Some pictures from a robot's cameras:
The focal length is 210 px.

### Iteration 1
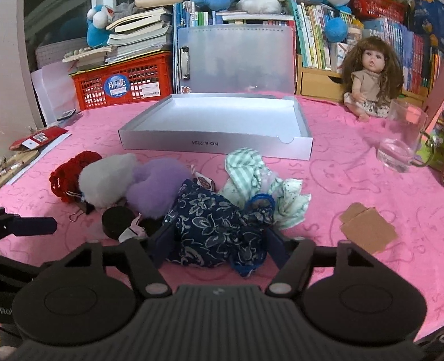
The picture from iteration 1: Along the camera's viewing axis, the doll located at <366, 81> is 16.3 in out.

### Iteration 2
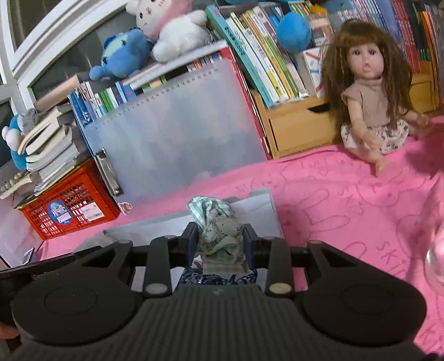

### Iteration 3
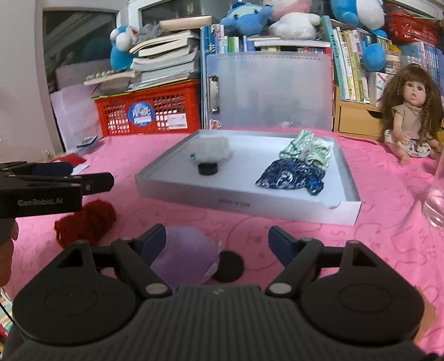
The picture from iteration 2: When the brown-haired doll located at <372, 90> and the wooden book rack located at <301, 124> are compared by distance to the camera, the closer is the brown-haired doll.
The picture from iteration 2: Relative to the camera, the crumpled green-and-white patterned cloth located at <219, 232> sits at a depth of 5.3 in.

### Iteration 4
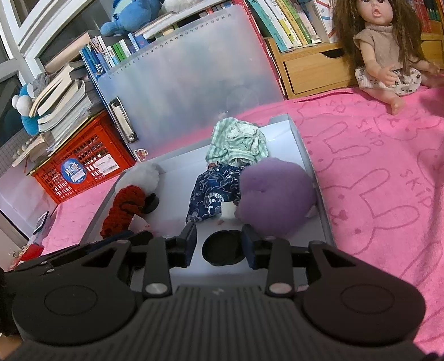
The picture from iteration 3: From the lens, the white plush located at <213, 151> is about 13.9 in away.
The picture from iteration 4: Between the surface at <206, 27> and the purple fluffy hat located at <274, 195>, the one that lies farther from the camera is the surface at <206, 27>.
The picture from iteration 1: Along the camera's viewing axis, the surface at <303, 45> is 19.9 in out.
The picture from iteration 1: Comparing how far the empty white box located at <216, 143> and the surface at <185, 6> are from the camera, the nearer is the empty white box located at <216, 143>.
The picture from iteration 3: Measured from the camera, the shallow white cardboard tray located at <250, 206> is 9.8 in away.
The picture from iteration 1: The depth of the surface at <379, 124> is 15.8 in.
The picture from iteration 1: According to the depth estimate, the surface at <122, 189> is 7.9 in from the camera.
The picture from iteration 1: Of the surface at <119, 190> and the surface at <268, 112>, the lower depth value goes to the surface at <119, 190>.
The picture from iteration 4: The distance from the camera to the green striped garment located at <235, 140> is 8.6 in.
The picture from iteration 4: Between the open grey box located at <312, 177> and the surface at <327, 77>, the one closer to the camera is the open grey box located at <312, 177>.
